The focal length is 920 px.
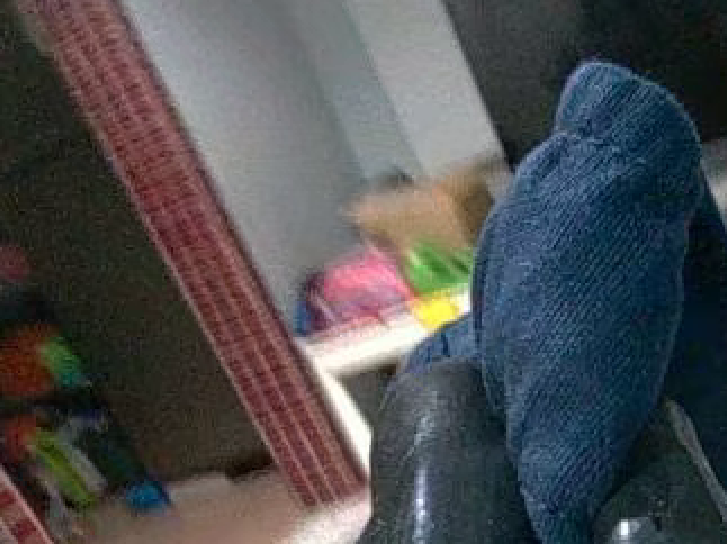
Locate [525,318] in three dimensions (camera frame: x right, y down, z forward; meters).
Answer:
(0.013, 0.004, 0.074)

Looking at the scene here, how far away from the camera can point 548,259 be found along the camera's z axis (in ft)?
0.24

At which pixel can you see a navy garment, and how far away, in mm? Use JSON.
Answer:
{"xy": [615, 284], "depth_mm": 71}

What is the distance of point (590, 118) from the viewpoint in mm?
81

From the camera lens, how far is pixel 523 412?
0.233 feet

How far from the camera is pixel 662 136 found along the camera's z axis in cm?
7.8

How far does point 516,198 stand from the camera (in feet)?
0.27

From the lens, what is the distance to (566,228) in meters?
0.07

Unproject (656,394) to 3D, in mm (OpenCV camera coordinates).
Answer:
(23, 10, 70)

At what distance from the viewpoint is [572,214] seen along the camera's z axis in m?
0.07

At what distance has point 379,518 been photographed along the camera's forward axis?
0.228 ft

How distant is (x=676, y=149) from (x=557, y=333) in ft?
0.07
